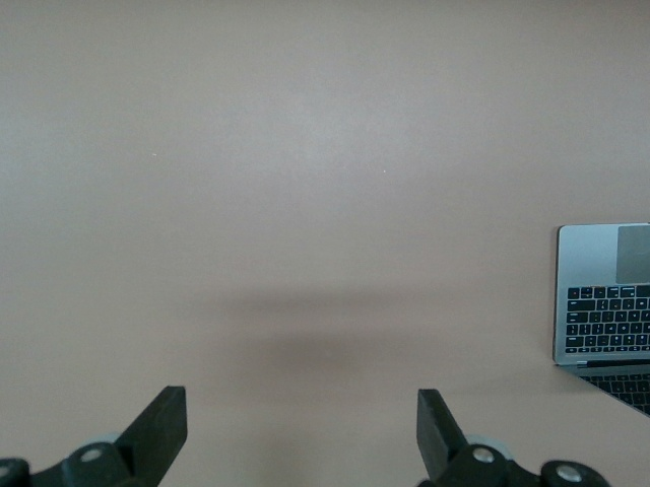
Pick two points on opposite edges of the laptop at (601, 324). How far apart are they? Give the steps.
Actual size ≈ 22.8 cm
Endpoints: (601, 224), (601, 389)
Size in the image = 389 - 224 = 165 px
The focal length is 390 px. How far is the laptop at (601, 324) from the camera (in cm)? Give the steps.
Depth = focal length × actual size / size in the image = 390 × 22.8 / 165 = 53.9 cm
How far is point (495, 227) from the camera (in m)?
0.57
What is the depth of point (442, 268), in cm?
57.4
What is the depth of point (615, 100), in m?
0.55
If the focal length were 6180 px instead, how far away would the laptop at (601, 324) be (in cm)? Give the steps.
Depth = focal length × actual size / size in the image = 6180 × 22.8 / 165 = 854.0 cm
